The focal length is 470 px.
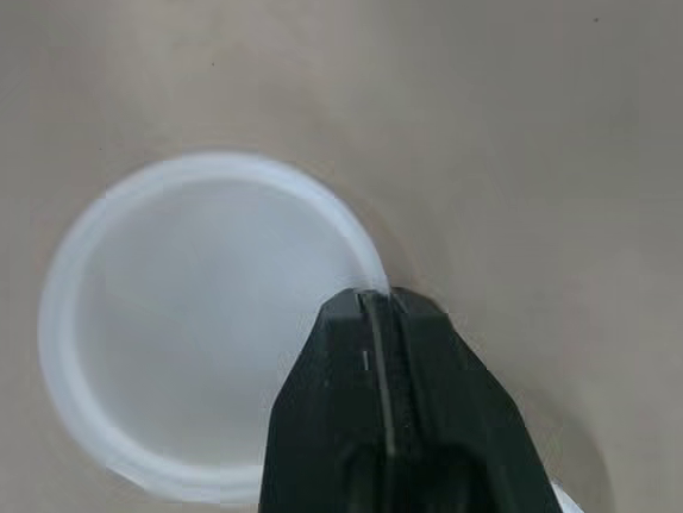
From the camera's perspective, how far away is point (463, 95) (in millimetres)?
93

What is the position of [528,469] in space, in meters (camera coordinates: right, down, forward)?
(0.024, 0.027, 0.058)

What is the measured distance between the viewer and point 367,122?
0.306 feet

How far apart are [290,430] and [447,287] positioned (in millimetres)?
45

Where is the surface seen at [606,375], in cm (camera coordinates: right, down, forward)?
(5.4, 2.4, 9.4)

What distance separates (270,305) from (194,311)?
16 mm

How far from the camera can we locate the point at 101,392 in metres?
0.087

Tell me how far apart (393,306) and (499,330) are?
0.87 inches

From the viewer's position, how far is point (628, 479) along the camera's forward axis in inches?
3.66

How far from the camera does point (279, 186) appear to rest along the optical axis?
97mm

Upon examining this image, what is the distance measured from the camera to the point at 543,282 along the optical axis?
0.093 meters

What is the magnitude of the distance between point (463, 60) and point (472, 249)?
3.8cm

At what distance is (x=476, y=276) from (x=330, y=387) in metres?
0.042

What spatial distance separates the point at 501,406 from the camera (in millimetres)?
67

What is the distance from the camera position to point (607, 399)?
0.094 m

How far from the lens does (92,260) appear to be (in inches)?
3.48

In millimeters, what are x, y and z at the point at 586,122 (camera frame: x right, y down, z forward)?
(49, -27, 92)
